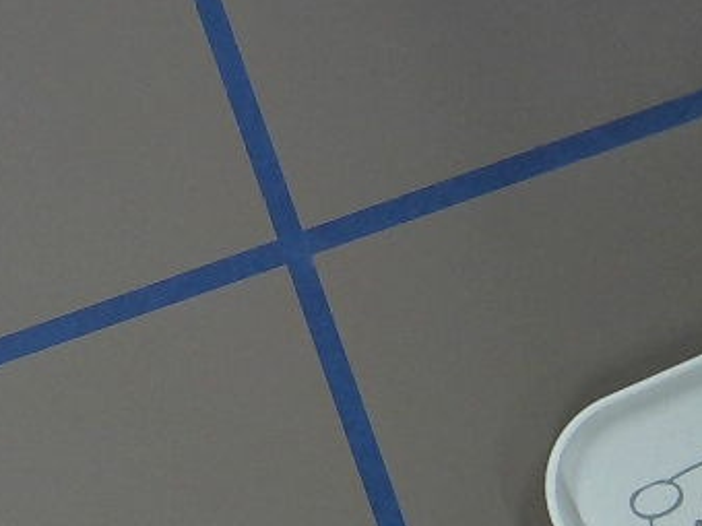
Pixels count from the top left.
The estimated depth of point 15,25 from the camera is 0.37 m.
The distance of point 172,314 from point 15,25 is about 0.13 m.
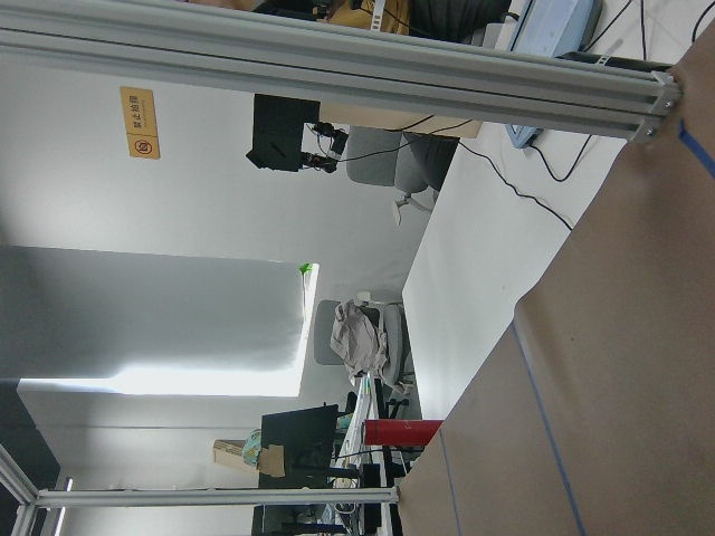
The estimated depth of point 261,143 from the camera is 1.25 m.
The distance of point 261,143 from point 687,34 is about 0.89 m.
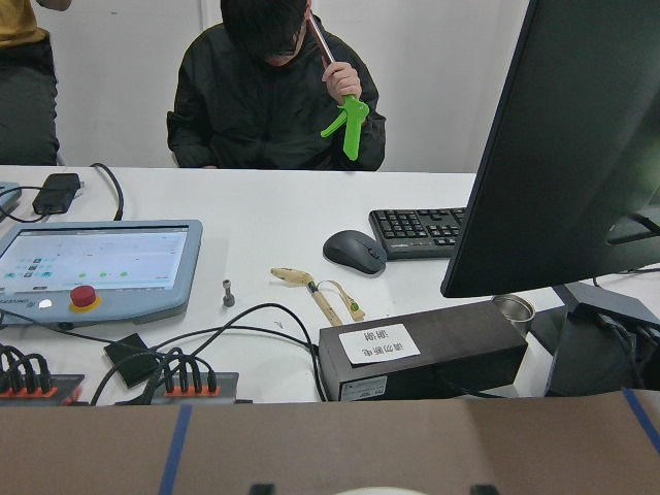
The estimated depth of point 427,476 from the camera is 0.37 m.
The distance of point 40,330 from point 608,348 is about 0.71 m.
